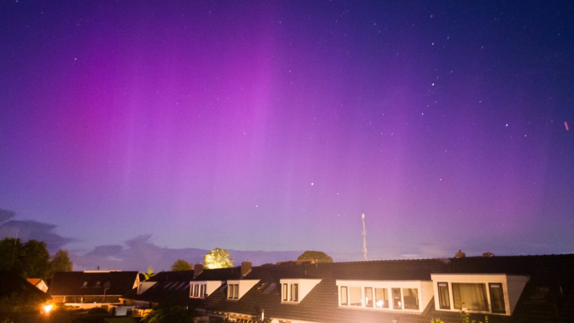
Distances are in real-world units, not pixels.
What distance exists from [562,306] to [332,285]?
50.6ft

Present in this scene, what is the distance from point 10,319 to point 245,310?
2307 cm

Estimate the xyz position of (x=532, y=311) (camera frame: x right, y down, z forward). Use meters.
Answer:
(12.72, 7.80, 18.90)

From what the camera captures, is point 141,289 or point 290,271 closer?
point 290,271

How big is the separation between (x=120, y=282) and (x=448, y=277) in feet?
229

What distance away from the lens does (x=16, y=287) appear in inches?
1898

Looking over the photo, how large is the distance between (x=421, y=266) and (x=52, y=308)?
37813 mm

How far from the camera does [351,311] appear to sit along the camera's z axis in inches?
1002

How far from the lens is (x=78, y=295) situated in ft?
228

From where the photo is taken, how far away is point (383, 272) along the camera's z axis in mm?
27627

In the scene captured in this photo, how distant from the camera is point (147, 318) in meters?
34.7

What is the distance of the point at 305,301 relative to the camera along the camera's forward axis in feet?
96.8

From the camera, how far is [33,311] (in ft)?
126

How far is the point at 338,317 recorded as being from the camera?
83.5 ft

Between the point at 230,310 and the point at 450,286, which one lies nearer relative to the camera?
the point at 450,286

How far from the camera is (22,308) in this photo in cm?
3766

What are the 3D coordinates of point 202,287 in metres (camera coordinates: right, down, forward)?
(-9.85, 14.84, 42.77)

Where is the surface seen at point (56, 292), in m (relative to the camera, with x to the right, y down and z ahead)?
(-44.15, 25.08, 69.86)

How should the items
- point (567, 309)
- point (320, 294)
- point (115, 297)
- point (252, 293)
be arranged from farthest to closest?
point (115, 297)
point (252, 293)
point (320, 294)
point (567, 309)

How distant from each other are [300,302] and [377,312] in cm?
750

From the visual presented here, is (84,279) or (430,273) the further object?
(84,279)

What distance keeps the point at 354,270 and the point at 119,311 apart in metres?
37.8

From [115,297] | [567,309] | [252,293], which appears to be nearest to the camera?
[567,309]
